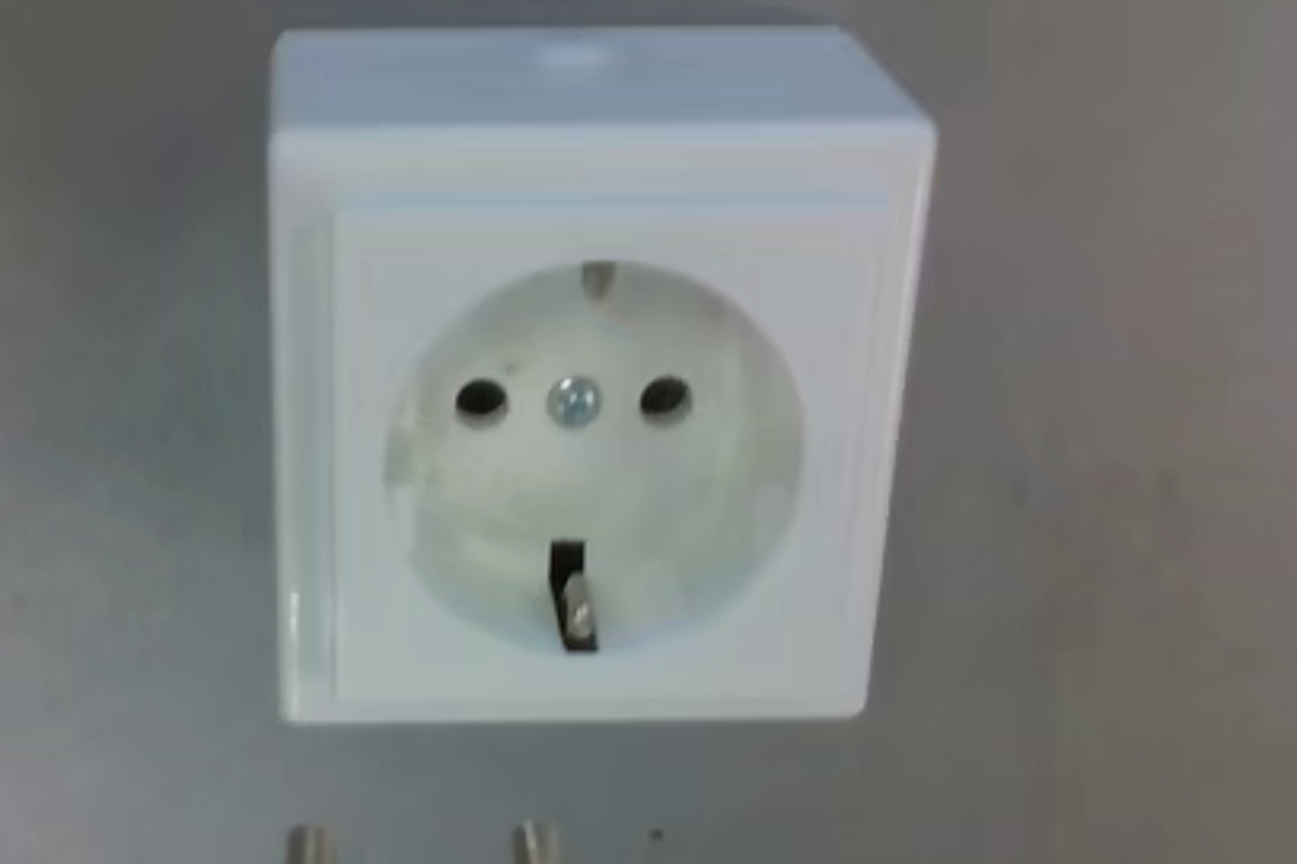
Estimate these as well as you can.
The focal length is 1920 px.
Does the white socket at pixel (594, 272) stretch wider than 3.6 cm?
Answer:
Yes.
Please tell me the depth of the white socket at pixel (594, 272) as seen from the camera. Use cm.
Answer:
18.2 cm.
